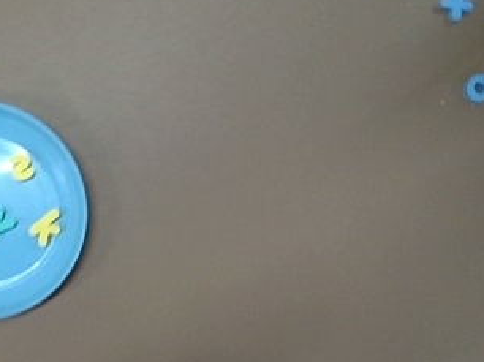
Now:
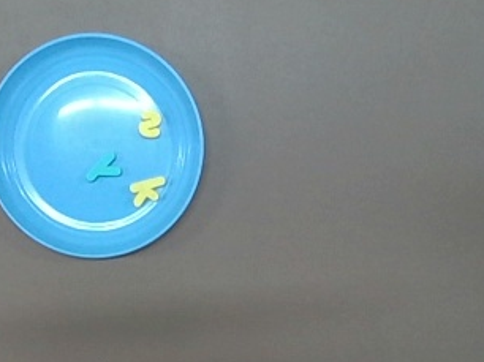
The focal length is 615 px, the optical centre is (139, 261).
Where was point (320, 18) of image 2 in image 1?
[129, 6]
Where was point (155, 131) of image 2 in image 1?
[29, 171]
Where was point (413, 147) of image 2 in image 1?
[267, 81]
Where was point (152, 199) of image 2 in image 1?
[55, 234]
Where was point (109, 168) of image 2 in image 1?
[4, 222]
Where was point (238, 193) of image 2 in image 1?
[130, 192]
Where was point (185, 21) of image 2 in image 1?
[12, 62]
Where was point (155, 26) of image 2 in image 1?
out of view
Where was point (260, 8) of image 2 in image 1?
[72, 21]
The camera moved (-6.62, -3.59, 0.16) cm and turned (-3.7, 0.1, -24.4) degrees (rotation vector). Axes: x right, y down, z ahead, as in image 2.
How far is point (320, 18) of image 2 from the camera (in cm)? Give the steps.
In image 1: (129, 6)
Lens distortion: small
Without the rotation = (129, 6) rotated by (3.7, -0.1, 24.4) degrees = (245, -21)
Parallax in x = 245 - 320 = -75 px
Pixels from centre = 245 - 139 = 106 px
Depth = (focal length · move right - pixels from centre · move ahead) / parallax = (615 · (-6.62) - 106 · 0.16) / (-75) = (-4071.3 - 16.96) / (-75) = -4088.26 / (-75) = 54.5 cm
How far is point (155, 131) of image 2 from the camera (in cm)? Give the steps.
In image 1: (29, 171)
Lens distortion: small
Without the rotation = (29, 171) rotated by (3.7, -0.1, 24.4) degrees = (82, 93)
Parallax in x = 82 - 155 = -73 px
Pixels from centre = 82 - 139 = -57 px
Depth = (focal length · move right - pixels from centre · move ahead) / parallax = (615 · (-6.62) - (-57) · 0.16) / (-73) = (-4071.3 - (-9.12)) / (-73) = -4062.18 / (-73) = 55.6 cm
